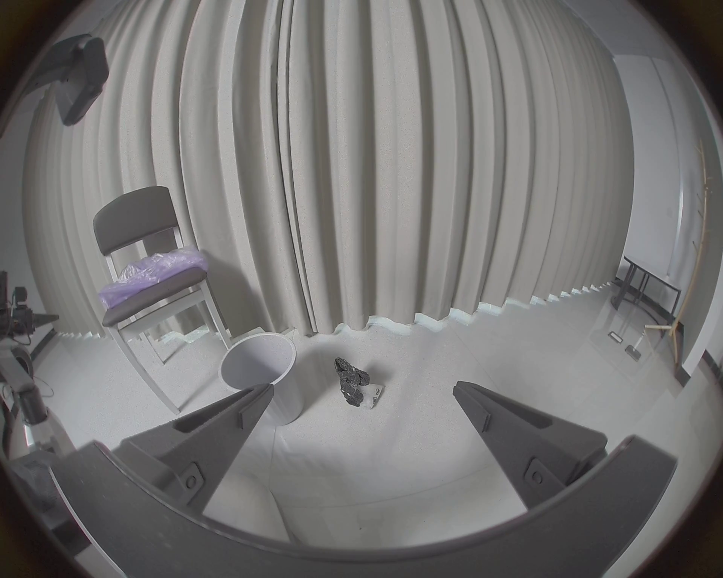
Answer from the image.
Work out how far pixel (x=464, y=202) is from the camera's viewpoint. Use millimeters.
about 706 millimeters
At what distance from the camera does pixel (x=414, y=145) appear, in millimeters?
about 582 millimeters
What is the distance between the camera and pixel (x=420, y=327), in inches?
about 37.3 inches
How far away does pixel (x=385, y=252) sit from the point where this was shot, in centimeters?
about 80.2 centimeters
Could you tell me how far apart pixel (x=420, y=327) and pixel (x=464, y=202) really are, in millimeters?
about 615 millimeters
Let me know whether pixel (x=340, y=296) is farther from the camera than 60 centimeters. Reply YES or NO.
YES
